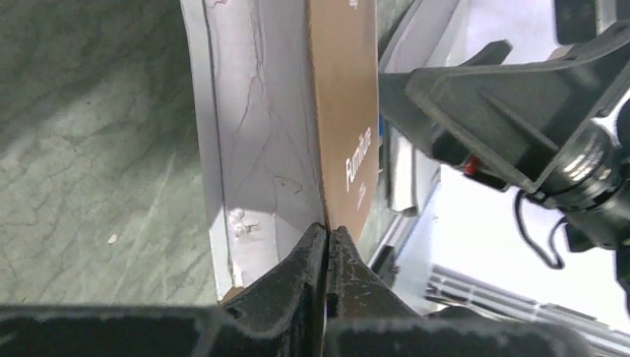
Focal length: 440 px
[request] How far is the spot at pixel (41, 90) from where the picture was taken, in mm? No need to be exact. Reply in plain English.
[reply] Measured from the camera, the spot at pixel (41, 90) is 155 mm away.
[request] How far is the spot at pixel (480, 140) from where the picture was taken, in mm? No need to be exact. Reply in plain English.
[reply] Measured from the camera, the spot at pixel (480, 140) is 205 mm away.
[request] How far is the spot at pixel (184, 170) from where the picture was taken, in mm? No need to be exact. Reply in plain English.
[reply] Measured from the camera, the spot at pixel (184, 170) is 220 mm away.
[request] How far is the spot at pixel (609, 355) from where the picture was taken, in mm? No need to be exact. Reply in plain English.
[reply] Measured from the camera, the spot at pixel (609, 355) is 648 mm away.
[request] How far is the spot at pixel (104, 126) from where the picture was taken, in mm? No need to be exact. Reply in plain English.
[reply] Measured from the camera, the spot at pixel (104, 126) is 179 mm away.
